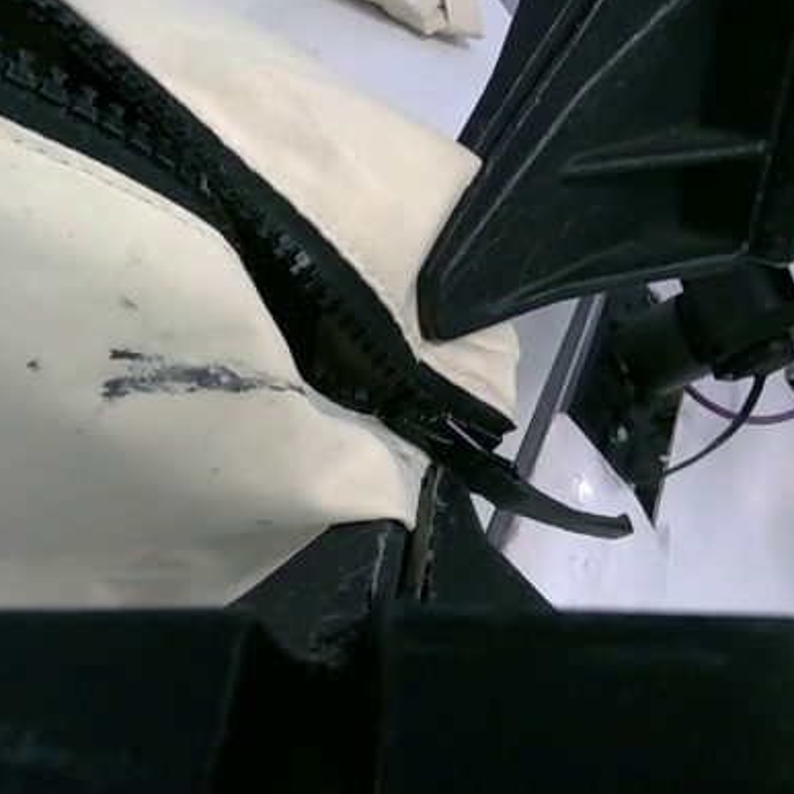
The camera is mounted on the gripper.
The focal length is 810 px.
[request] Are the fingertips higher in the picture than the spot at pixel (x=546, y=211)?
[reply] No
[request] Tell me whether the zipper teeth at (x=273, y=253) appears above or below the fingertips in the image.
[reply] Above
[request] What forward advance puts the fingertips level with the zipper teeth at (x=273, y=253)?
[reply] 0.3 in
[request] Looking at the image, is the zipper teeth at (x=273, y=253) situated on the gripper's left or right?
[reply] Left
